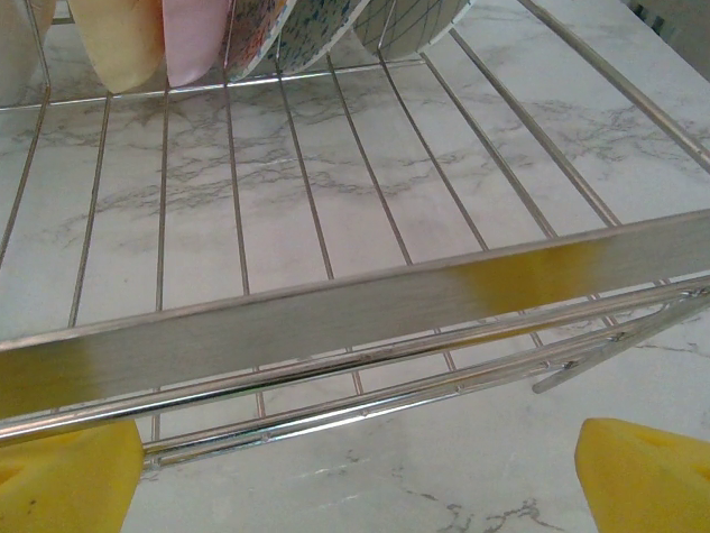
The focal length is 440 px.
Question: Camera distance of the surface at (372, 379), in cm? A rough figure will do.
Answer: About 16 cm.

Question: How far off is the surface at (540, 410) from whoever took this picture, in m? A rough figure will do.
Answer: The camera is 0.15 m from the surface at (540, 410).

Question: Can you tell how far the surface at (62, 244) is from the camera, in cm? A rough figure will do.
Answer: Approximately 20 cm.

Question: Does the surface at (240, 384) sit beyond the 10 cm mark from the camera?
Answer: no

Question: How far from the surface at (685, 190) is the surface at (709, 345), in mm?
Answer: About 97 mm apart.

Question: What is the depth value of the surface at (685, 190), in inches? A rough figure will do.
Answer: Its depth is about 9 in.

